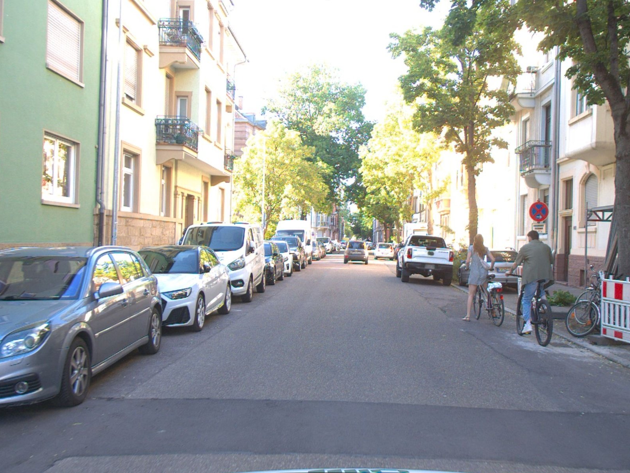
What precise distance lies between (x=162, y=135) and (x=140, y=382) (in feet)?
56.2

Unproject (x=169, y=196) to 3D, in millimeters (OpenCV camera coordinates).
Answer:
(-5611, -1483, 24685)

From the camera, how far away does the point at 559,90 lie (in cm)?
2451

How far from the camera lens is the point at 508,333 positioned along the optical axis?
11.5 metres

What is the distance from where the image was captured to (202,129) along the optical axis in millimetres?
25336

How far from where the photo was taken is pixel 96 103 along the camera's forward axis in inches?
682

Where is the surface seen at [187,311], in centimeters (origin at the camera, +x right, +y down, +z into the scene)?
(-209, 117, 1045)

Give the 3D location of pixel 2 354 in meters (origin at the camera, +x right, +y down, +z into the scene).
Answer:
(-2.56, 0.92, 5.27)

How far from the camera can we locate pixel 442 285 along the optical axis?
23.4 m

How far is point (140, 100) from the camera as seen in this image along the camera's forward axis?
2106 centimetres

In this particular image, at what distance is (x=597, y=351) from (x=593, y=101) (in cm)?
445

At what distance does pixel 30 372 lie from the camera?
5.28 metres

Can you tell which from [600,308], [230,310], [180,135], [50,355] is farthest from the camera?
[180,135]

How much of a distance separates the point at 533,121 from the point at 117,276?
2431 cm

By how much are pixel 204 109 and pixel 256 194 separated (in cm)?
3104

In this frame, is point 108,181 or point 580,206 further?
point 580,206

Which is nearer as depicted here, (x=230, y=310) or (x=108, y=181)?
(x=230, y=310)

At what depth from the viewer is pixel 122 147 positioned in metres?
19.4

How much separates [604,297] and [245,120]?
71.6 metres

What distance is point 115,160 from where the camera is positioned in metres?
18.8

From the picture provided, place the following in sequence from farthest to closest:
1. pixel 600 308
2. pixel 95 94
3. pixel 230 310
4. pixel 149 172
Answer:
1. pixel 149 172
2. pixel 95 94
3. pixel 230 310
4. pixel 600 308

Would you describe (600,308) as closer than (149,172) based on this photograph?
Yes

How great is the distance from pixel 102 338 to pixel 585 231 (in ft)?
61.9
